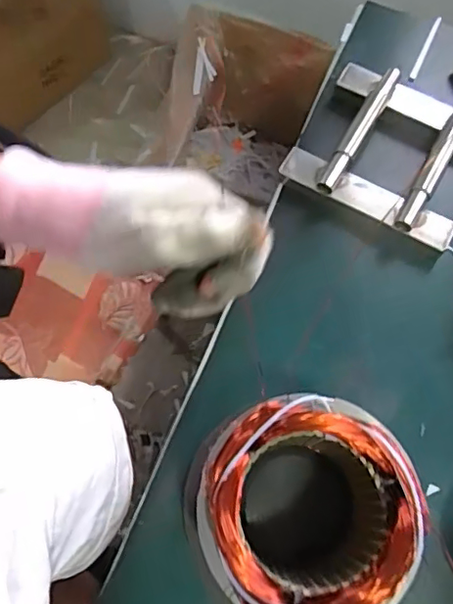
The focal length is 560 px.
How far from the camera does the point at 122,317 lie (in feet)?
2.64

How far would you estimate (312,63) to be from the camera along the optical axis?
110.5cm

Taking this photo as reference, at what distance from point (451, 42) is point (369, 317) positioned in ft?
1.25

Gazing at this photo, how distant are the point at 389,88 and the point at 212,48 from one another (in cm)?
60.0

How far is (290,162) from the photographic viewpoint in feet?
2.03

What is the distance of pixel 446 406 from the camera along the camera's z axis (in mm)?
554

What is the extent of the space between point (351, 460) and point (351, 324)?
5.89 inches

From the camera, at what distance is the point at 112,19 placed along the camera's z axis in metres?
1.45

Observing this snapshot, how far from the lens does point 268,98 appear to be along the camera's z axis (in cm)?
121.6

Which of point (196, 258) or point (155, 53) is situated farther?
point (155, 53)

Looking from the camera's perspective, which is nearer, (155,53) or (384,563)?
(384,563)

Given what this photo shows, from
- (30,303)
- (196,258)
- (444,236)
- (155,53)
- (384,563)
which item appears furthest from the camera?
(155,53)

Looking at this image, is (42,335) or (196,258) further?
(42,335)

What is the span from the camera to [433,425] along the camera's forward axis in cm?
54.9

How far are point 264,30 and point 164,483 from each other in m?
0.92

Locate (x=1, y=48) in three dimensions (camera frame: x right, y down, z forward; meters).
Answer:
(-0.523, -0.589, 1.278)

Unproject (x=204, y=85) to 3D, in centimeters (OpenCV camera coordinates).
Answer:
(-4.3, -42.8, 109.3)

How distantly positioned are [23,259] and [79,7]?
2.670 ft

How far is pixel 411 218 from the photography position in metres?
0.59

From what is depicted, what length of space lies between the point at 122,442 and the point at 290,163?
35.8cm

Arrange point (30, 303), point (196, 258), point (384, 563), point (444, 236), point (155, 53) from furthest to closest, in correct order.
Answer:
1. point (155, 53)
2. point (30, 303)
3. point (444, 236)
4. point (384, 563)
5. point (196, 258)

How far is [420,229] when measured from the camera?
0.59 metres

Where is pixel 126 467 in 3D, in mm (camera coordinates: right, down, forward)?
(-108, 178, 610)
